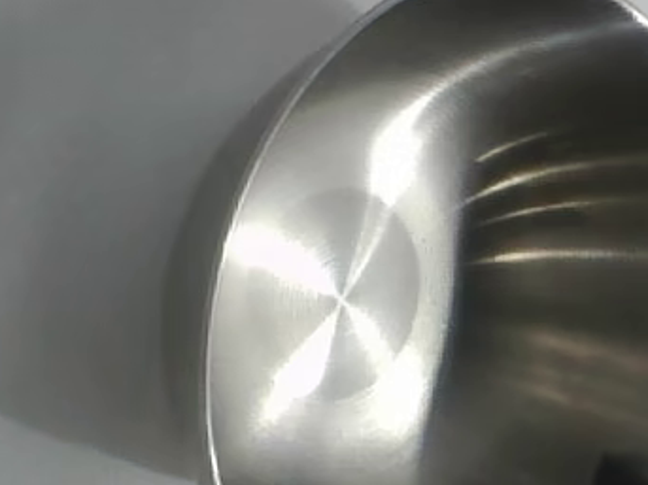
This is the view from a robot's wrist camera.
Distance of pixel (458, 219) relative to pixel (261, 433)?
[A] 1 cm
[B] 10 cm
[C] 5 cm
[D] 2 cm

[B]

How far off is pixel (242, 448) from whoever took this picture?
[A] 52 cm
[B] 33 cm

[B]

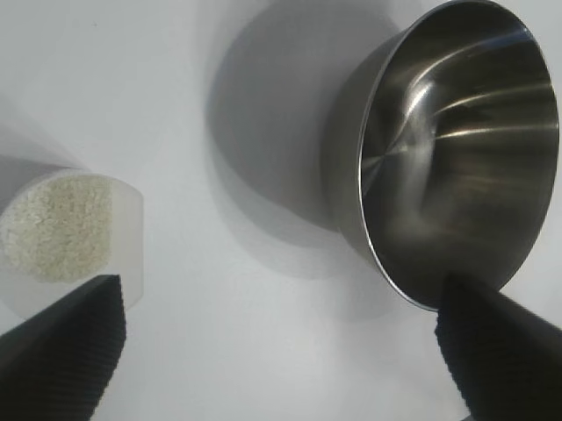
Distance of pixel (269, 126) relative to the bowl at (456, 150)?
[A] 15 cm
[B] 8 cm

[A]

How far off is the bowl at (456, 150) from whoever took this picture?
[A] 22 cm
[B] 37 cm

[B]

